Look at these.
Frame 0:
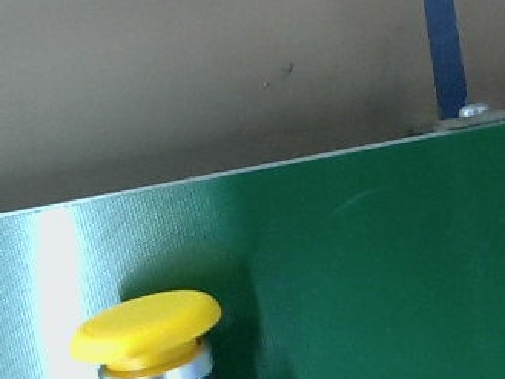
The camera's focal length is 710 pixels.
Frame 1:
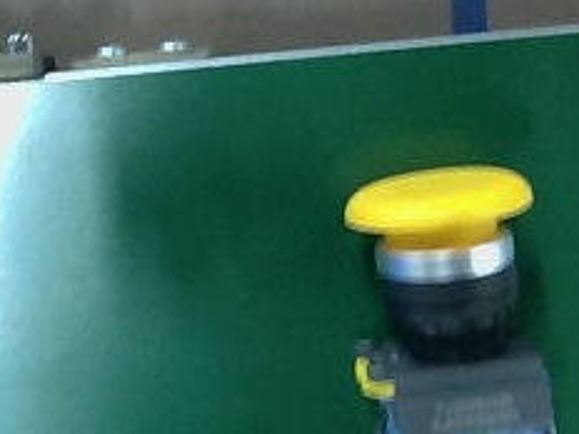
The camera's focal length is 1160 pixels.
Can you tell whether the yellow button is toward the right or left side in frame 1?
Right

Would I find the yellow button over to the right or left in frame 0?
Left

